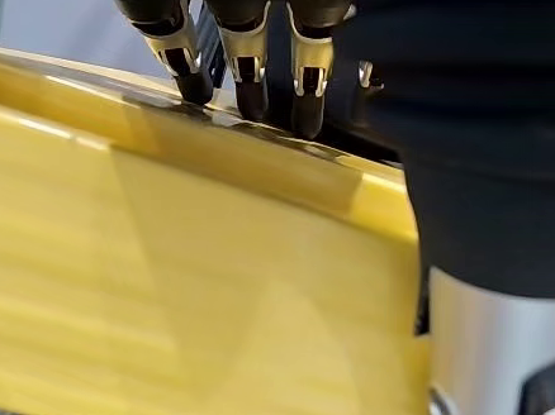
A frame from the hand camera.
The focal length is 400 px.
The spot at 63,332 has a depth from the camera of 10 cm.
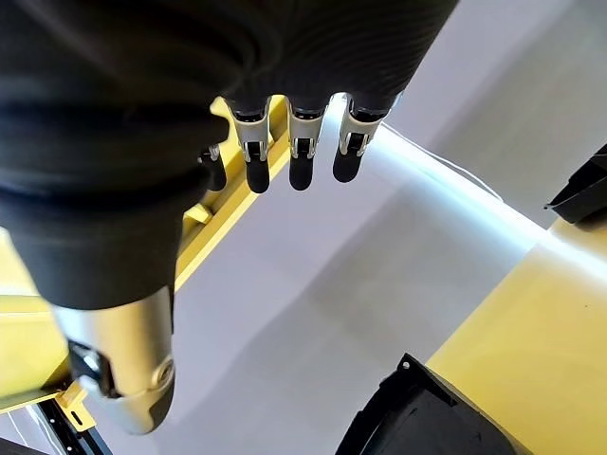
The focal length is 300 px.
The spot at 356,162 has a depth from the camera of 16 cm.
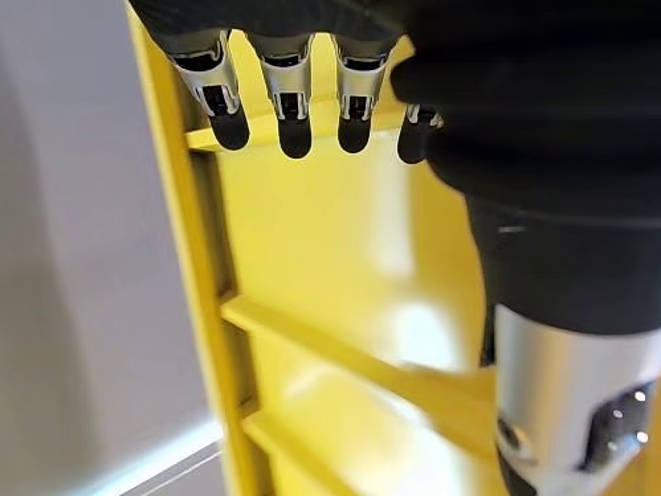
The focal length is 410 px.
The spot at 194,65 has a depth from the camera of 13 cm.
